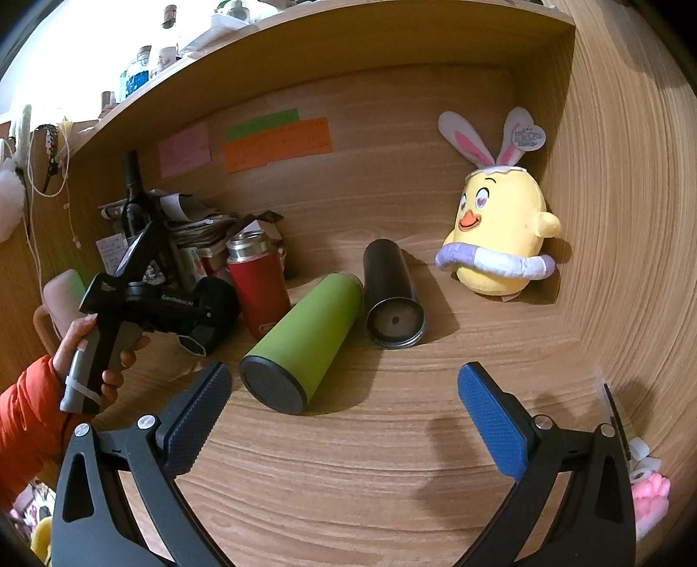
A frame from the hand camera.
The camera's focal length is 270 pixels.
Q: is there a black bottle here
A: Yes.
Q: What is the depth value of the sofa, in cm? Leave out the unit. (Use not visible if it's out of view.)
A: not visible
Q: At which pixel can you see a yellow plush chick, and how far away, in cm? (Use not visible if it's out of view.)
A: x=501, y=240, 27.0 centimetres
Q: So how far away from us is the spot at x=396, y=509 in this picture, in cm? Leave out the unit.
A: 13.0
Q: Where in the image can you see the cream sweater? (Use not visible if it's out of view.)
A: not visible
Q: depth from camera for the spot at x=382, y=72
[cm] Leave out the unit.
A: 32.3
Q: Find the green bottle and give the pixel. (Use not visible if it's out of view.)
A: x=305, y=340
